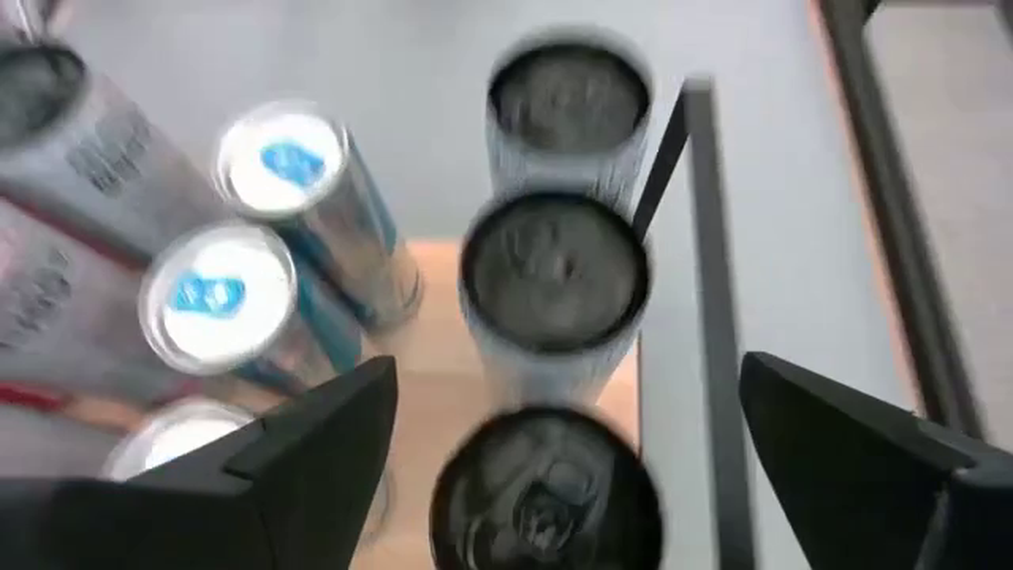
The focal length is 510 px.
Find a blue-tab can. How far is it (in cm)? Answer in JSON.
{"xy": [244, 317], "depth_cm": 16.8}
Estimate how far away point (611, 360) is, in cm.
14.8
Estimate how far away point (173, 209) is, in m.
0.228
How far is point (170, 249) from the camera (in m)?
0.237
